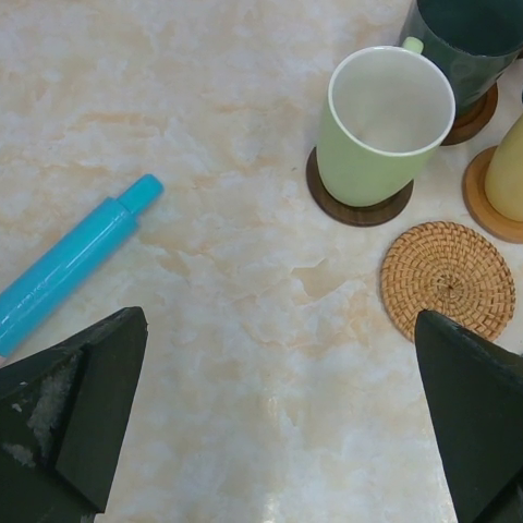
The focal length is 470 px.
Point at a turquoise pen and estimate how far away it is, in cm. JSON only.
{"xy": [25, 294], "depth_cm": 32.1}
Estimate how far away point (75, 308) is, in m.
0.352
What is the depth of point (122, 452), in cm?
32.5
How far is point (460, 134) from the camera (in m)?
0.404
